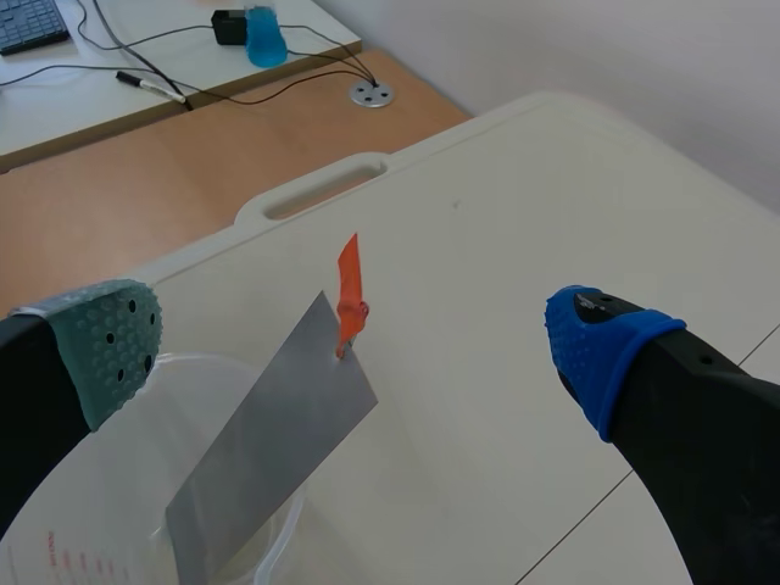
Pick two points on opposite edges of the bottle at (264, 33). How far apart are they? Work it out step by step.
Actual size ≈ 5.7 cm
Opposite edges: (246, 39), (279, 29)
Size in the image = √((279 − 246)² + (39 − 29)²) = 34 px
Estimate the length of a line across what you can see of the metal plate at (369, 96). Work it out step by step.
Actual size ≈ 7.3 cm
Opposite edges: (350, 93), (394, 93)
Size in the image = 394 − 350 = 44 px
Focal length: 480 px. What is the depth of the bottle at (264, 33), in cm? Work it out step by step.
Distance = focal length × actual size / size in the image = 480 × 5.7 / 34 = 80.5 cm
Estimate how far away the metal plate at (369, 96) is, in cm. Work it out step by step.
Distance = focal length × actual size / size in the image = 480 × 7.3 / 44 = 79.6 cm
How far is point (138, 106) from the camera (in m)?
0.728
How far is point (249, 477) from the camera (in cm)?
17.1
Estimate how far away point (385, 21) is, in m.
0.836
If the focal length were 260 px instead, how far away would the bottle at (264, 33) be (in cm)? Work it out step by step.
Distance = focal length × actual size / size in the image = 260 × 5.7 / 34 = 43.6 cm
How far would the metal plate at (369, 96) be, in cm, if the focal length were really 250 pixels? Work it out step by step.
Distance = focal length × actual size / size in the image = 250 × 7.3 / 44 = 41.5 cm
